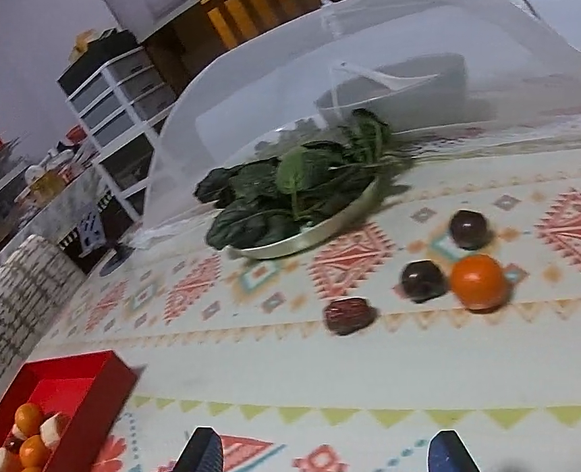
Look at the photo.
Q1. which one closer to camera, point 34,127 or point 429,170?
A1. Point 429,170

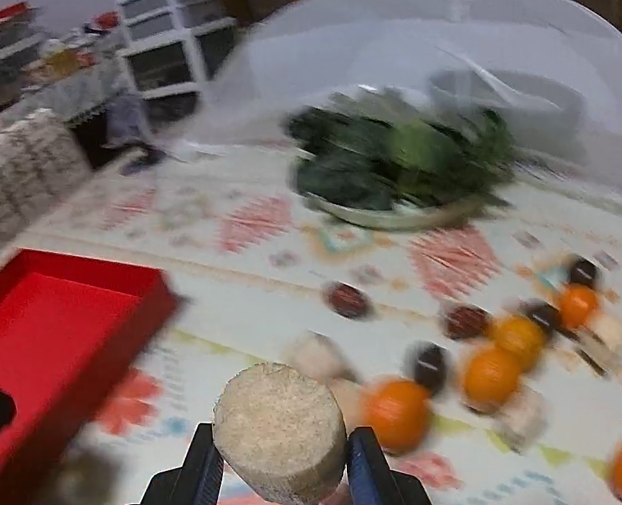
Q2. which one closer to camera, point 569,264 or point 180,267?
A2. Point 569,264

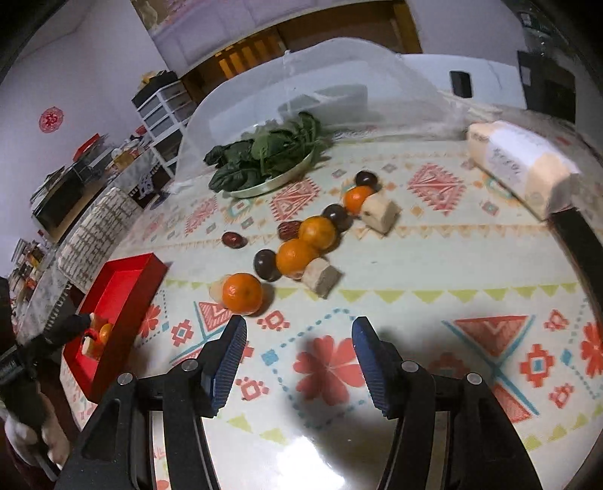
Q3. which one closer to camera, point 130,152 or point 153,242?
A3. Point 153,242

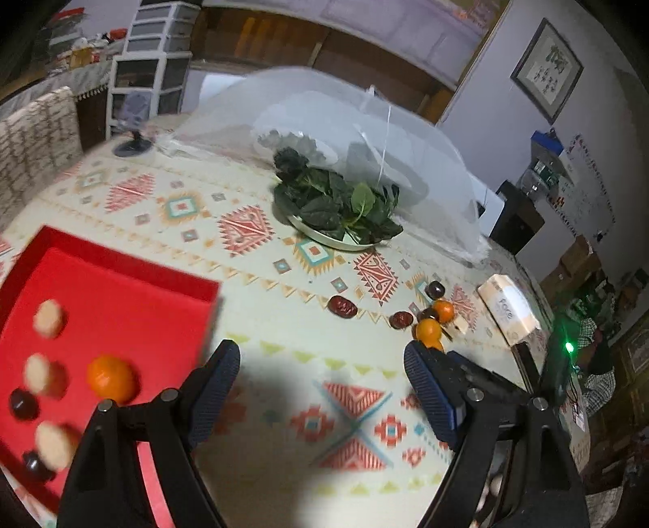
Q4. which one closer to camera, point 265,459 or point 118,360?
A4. Point 118,360

